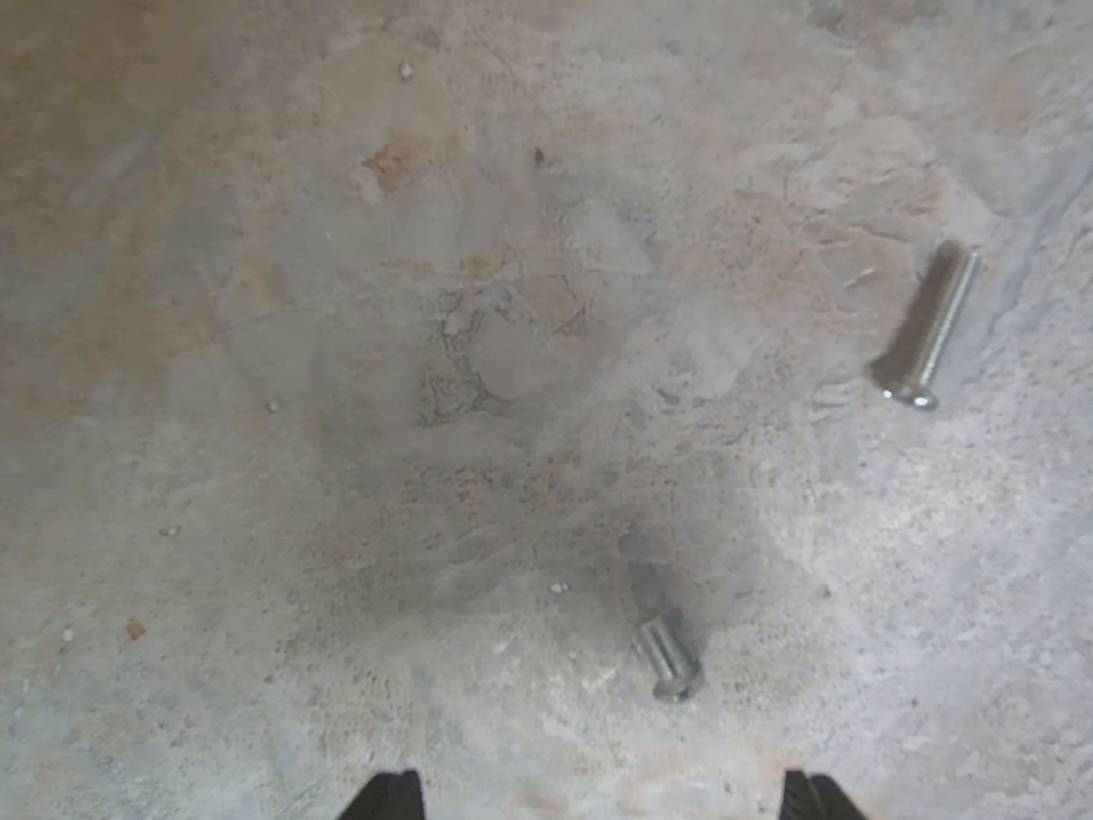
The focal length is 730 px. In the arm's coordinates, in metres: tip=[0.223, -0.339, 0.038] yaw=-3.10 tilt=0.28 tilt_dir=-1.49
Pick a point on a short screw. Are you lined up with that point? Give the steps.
Short screw: pixel (668, 660)
Where the gripper would land: (610, 688)
Gap right in the picture ≈ 0.009 m
Gap up in the picture ≈ 0.005 m
Picture right, in the arm's axes = (cos(yaw), sin(yaw)) = (cos(-3.10), sin(-3.10)) = (-0.999, -0.042)
Picture up, in the arm's axes = (-sin(yaw), cos(yaw)) = (0.042, -0.999)
Move = gap right × picture right + gap up × picture up = 0.009 × (-0.999, -0.042) + 0.005 × (0.042, -0.999) = (-0.009, -0.005) m
Target = tip + move = (0.223, -0.339) + (-0.009, -0.005) = (0.214, -0.344) m
Length of the move = √((-0.009)² + (-0.005)²) = 0.010 m
Lined up (within 0.02 m)? 0.010 < 0.02, so yes
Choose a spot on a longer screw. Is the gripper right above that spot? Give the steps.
Longer screw: pixel (927, 324)
Where the gripper would land: (610, 688)
Gap right in the picture ≈ 0.046 m
Gap up in the picture ≈ 0.055 m
Picture right, in the arm's axes = (cos(yaw), sin(yaw)) = (cos(-3.10), sin(-3.10)) = (-0.999, -0.042)
Picture up, in the arm's axes = (-sin(yaw), cos(yaw)) = (0.042, -0.999)
Move = gap right × picture right + gap up × picture up = 0.046 × (-0.999, -0.042) + 0.055 × (0.042, -0.999) = (-0.044, -0.057) m
Target = tip + move = (0.223, -0.339) + (-0.044, -0.057) = (0.179, -0.396) m
Length of the move = √((-0.044)² + (-0.057)²) = 0.072 m
Lined up (within 0.02 m)? 0.072 ≥ 0.02, so no
